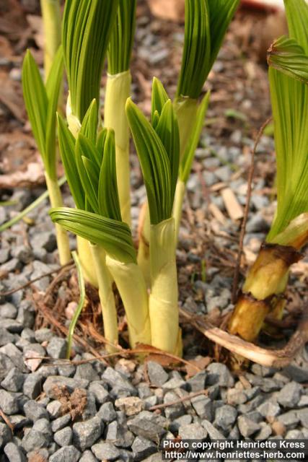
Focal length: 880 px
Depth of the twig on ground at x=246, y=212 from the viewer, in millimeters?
656 mm
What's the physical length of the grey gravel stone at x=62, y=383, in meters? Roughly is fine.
0.03 m
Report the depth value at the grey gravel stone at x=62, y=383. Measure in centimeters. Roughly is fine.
62 cm
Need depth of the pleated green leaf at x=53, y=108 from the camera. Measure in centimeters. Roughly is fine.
63 cm
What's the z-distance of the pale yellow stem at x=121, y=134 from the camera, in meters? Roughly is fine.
0.63 m
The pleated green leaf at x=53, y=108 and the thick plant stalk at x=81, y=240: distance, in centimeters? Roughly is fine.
10 cm
